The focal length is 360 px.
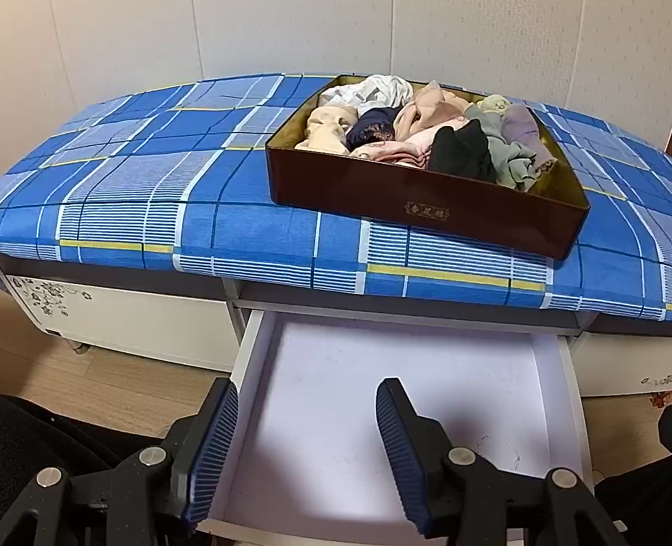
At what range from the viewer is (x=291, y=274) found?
0.317 m

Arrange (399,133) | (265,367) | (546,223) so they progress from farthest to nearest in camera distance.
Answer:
(265,367) → (399,133) → (546,223)

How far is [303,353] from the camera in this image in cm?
51.2

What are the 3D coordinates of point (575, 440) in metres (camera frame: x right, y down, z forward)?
(0.302, 0.199, 0.340)

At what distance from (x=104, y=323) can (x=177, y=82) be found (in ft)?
1.780

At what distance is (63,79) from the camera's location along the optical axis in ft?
2.096

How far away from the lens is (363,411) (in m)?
0.449

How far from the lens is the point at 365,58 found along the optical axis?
0.633 m

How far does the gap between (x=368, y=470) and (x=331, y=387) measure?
0.416 ft

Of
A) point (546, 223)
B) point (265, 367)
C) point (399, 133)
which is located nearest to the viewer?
point (546, 223)

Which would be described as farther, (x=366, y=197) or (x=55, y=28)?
(x=55, y=28)

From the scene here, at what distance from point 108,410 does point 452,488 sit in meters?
0.732

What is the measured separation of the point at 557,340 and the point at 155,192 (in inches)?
21.48

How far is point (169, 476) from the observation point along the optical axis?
0.214 feet

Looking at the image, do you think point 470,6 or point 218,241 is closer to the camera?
point 218,241

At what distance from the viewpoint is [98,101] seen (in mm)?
692

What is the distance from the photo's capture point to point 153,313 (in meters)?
0.477

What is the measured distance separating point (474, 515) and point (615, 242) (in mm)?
376

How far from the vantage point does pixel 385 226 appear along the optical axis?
0.307 meters

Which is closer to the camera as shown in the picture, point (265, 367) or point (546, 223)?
point (546, 223)

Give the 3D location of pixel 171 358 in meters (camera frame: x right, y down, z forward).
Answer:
(-0.280, 0.145, 0.560)

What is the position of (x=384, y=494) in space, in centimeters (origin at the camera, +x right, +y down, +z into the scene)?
(6.3, 25.9, 36.7)

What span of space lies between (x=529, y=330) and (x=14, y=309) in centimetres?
124.4
